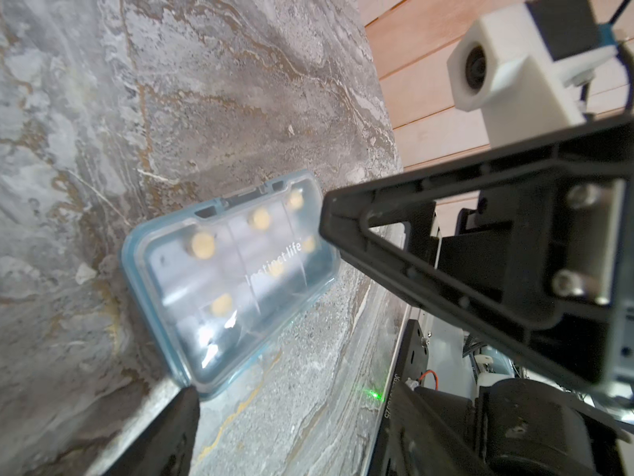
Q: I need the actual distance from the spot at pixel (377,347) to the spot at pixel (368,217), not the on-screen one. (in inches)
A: 8 inches.
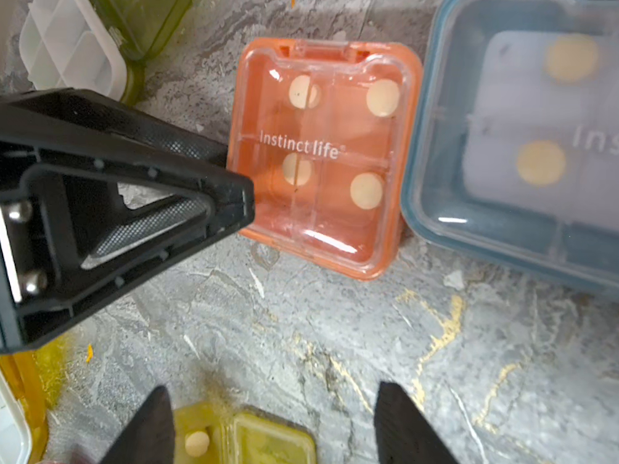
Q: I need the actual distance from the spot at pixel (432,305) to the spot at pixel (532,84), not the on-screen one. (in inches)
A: 3 inches.
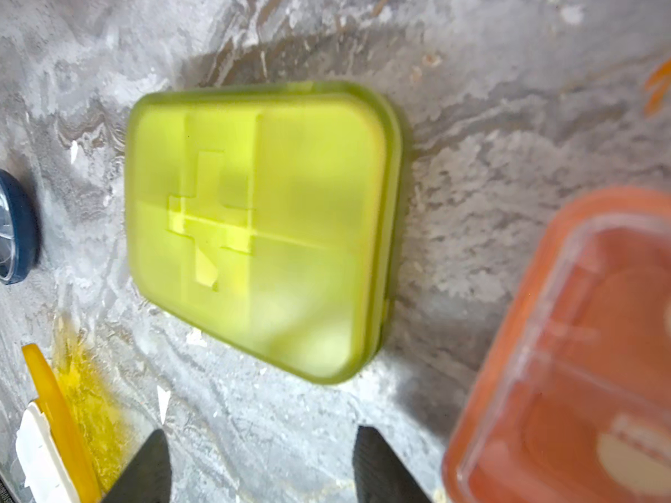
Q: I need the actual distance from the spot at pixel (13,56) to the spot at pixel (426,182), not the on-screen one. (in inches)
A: 10 inches.
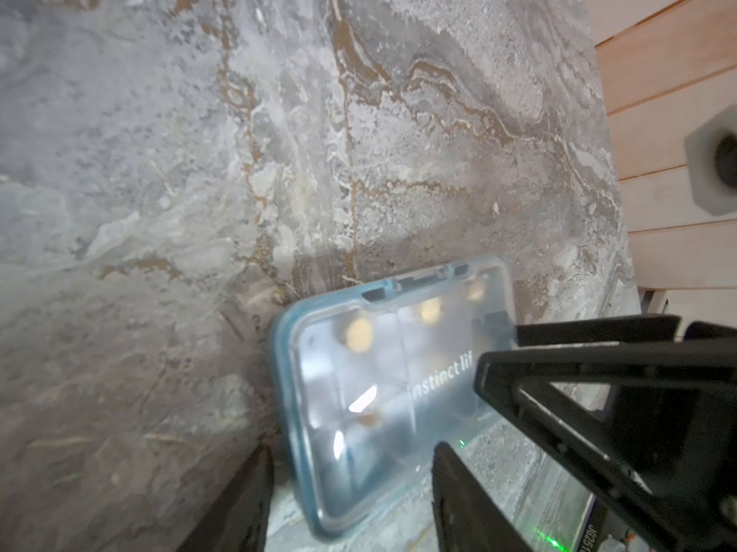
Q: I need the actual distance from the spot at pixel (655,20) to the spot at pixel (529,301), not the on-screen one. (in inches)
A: 12 inches.
